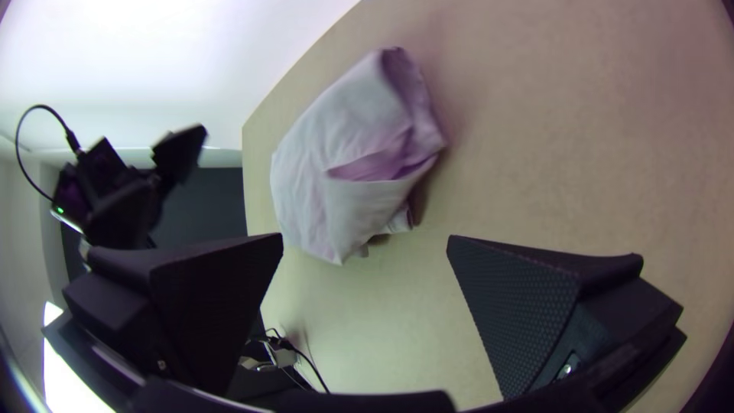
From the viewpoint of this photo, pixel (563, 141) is 5.7 in away.
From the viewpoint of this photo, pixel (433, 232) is 9.3 in away.
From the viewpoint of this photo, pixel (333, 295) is 15.0 in away.
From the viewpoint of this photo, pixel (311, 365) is 19.0 in away.
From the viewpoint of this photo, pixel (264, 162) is 24.2 in away.
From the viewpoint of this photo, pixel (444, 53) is 8.6 in away.
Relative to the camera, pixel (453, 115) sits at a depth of 8.5 in.
